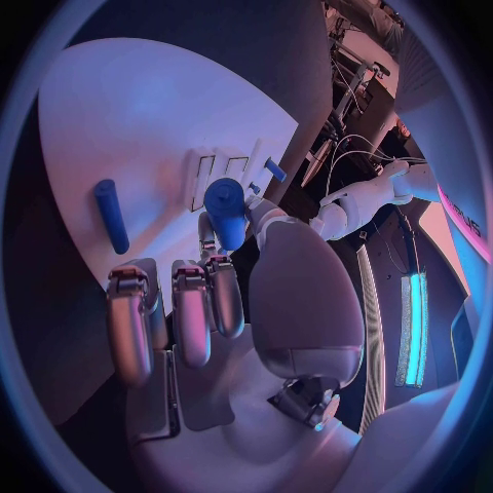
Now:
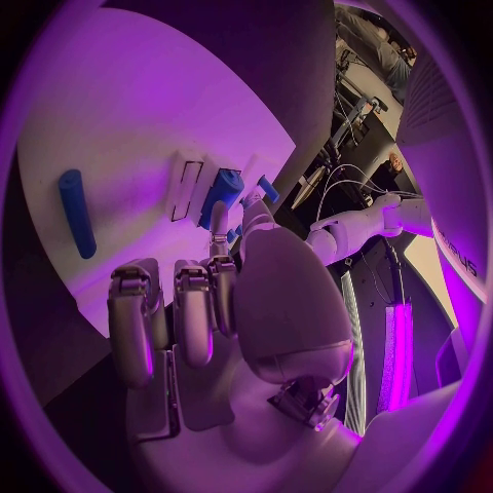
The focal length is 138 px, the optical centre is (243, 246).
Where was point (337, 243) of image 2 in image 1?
[347, 216]
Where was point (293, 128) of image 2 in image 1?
[293, 108]
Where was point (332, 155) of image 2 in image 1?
[337, 127]
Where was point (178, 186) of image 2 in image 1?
[195, 180]
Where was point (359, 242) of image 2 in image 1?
[370, 213]
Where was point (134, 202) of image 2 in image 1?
[158, 200]
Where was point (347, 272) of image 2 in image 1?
[363, 246]
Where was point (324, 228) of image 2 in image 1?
[334, 202]
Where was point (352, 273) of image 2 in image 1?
[368, 247]
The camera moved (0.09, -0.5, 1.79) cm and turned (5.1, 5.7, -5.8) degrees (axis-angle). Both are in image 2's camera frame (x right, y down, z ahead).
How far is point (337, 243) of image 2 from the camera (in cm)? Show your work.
Same point in image 1: (347, 216)
Lens distortion: too large to triangulate
Estimated depth ≈ 35.1 cm
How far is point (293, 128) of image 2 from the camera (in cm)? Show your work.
Same point in image 1: (293, 108)
Lens distortion: too large to triangulate
Estimated depth ≈ 21.6 cm
